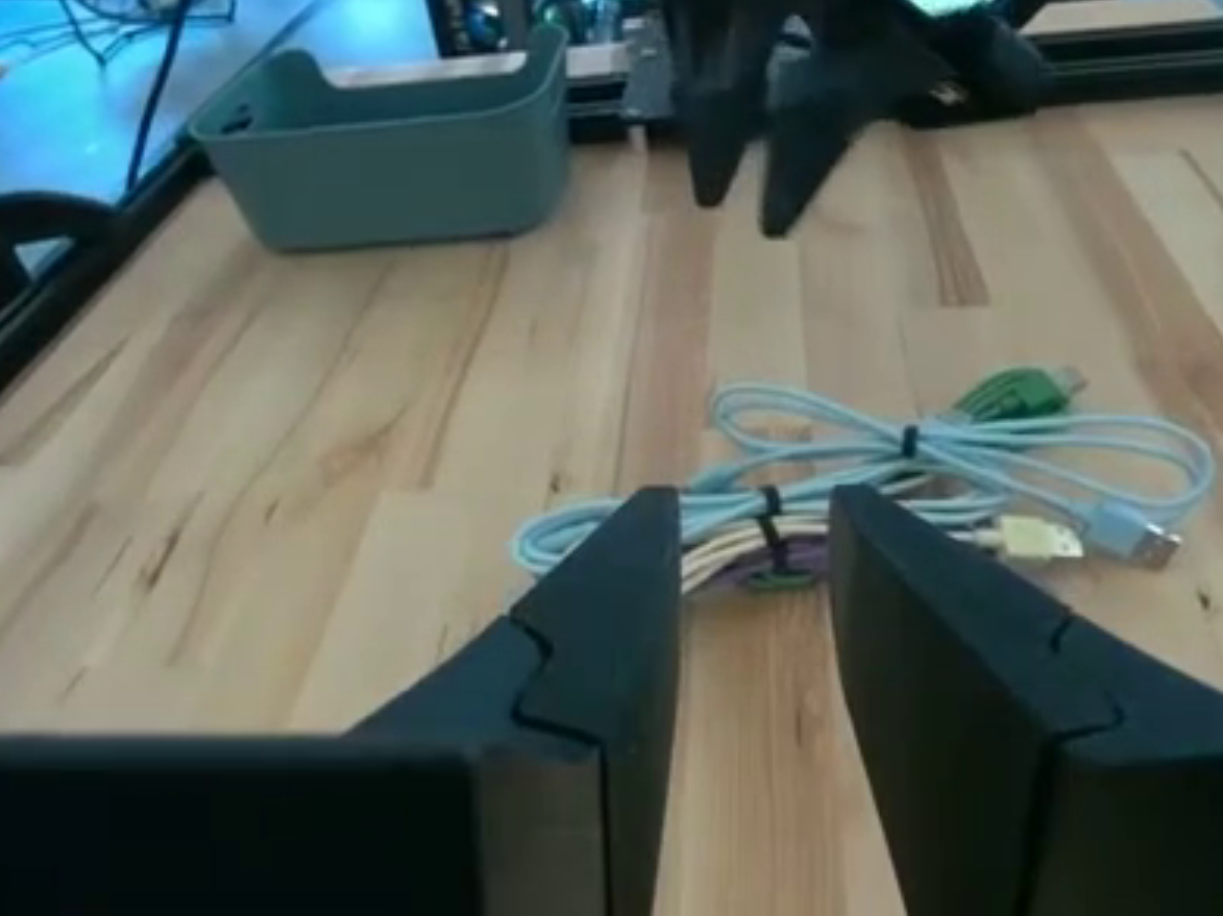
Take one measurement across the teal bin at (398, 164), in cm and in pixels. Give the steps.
Physical span ~ 20.1 cm
Edge pixels: (211, 161), (566, 126)
Span in the image = sqrt((566 - 211)**2 + (161 - 126)**2) = 357 px
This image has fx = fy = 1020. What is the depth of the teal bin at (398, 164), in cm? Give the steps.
Distance from the camera = focal length * physical span / span in the image = 1020 * 20.1 / 357 = 57.4 cm
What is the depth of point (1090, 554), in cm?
35.3
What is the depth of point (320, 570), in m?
0.392
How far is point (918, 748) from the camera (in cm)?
7.9
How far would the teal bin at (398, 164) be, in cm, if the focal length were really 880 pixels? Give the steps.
Distance from the camera = focal length * physical span / span in the image = 880 * 20.1 / 357 = 49.5 cm
